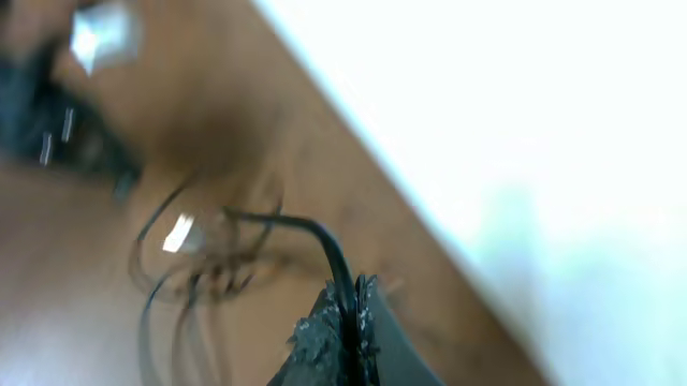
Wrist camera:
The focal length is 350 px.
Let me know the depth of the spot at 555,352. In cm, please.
I'd say 43.8 cm.
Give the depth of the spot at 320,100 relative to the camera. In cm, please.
Looks like 53.1 cm.
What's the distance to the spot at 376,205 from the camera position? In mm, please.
That's 471 mm.
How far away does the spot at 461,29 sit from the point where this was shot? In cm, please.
The depth is 36.9 cm.
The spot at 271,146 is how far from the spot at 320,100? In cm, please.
The distance is about 11.5 cm.
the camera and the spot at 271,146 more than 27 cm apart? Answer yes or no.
Yes
